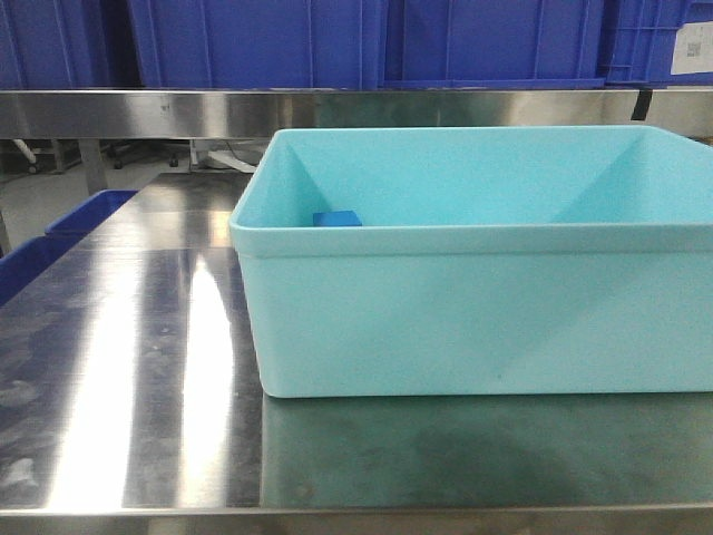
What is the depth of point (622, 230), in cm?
25.0
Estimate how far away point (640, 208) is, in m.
0.469
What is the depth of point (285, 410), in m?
0.294
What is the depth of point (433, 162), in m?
0.472
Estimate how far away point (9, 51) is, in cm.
71.2
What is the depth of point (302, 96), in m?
0.680
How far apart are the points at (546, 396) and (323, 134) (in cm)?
28.0
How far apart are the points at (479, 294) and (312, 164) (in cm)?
25.0
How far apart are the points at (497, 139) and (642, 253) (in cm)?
23.5
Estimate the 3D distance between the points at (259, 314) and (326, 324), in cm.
3.4
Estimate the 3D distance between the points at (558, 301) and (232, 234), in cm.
16.1
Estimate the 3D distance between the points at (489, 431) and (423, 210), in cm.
23.3
